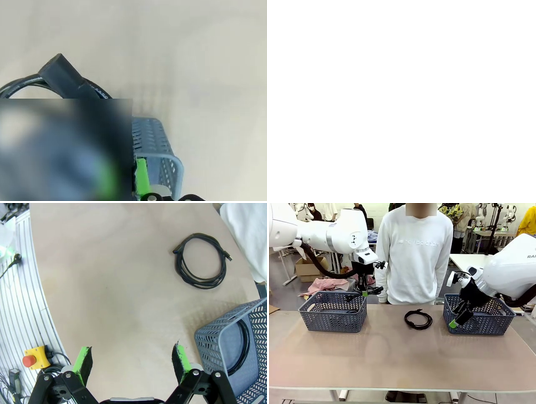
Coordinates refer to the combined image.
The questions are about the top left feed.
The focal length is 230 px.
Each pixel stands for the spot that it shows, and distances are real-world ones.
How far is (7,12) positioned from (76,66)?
0.493 ft

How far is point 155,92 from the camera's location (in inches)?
13.63

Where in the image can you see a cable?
(61,78)

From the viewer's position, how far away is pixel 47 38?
323mm

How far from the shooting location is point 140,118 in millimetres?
357

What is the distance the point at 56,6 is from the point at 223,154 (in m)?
0.370

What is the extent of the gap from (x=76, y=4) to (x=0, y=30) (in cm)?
13.7

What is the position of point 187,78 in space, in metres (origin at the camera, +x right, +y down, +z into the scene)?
(0.081, -0.034, 0.338)

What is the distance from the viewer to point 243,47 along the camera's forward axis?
31.8cm

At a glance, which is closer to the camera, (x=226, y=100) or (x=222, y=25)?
(x=222, y=25)

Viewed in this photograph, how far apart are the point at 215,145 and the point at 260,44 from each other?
0.186m

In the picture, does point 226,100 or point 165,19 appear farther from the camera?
point 226,100

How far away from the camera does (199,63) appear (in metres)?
0.330

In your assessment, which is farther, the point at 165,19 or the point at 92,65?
the point at 92,65

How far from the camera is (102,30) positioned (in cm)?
31.9

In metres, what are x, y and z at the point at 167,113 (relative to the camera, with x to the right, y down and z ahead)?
(0.054, 0.021, 0.357)

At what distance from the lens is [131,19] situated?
31.3cm

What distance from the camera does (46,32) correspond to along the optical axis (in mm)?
321
